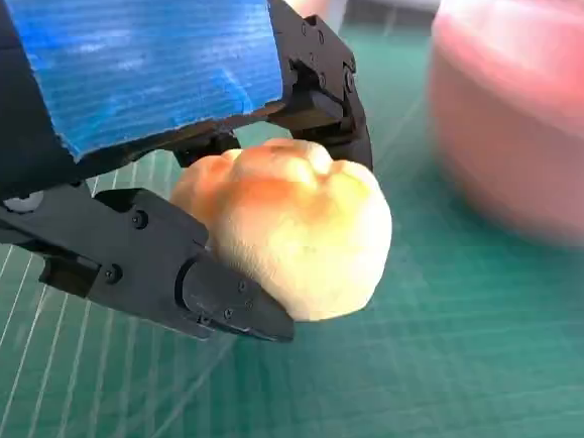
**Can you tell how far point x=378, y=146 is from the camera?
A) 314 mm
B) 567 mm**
A

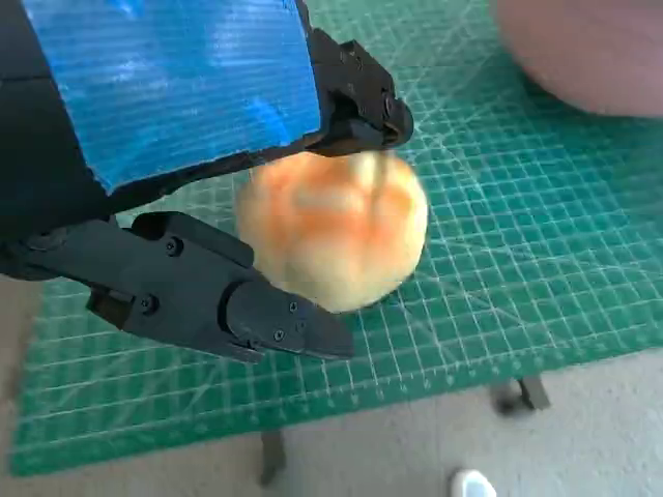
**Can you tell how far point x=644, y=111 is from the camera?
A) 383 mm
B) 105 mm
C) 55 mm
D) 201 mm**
D

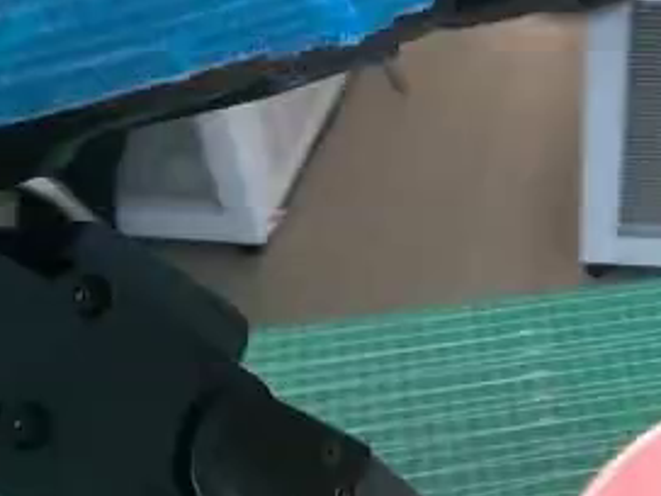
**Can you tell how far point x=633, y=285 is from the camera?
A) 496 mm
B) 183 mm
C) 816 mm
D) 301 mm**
A

